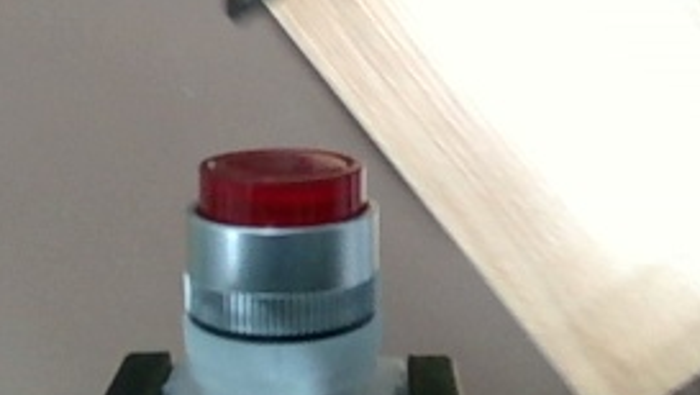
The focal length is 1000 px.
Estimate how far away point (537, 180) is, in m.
0.41
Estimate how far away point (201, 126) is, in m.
0.56
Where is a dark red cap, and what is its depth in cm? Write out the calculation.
Position in the image: (280, 188)
Edges: (201, 188), (362, 188)
Span in pixels = 362 - 201 = 161 px
True span ≈ 2.4 cm
Depth = focal length * true span / span in pixels = 1000 * 2.4 / 161 = 14.9 cm
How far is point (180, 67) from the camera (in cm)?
54.8
